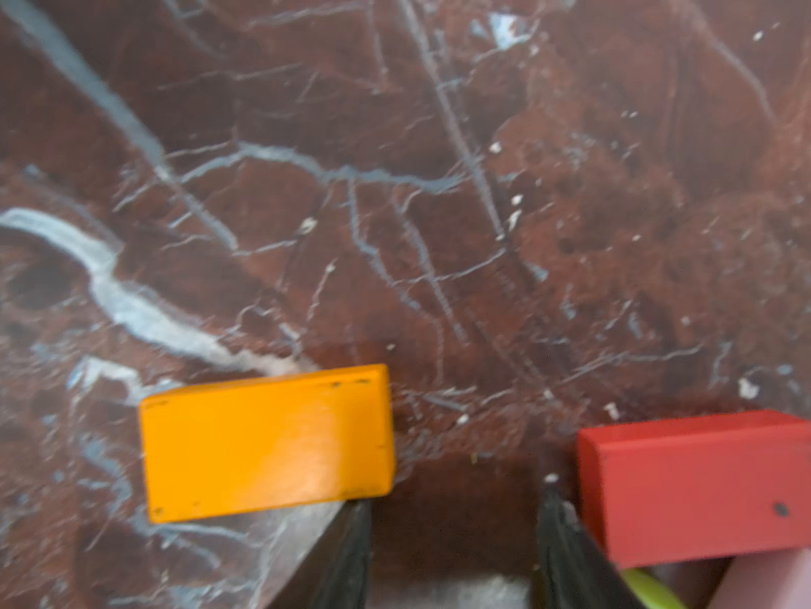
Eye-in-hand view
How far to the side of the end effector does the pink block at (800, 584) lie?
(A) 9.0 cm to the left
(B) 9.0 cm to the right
B
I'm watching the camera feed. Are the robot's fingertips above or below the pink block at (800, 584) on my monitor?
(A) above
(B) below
A
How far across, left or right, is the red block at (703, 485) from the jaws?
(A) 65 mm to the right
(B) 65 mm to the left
A
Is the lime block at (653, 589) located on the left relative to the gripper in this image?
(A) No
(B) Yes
A
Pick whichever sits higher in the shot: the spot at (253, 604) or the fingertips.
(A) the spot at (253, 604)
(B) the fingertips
B
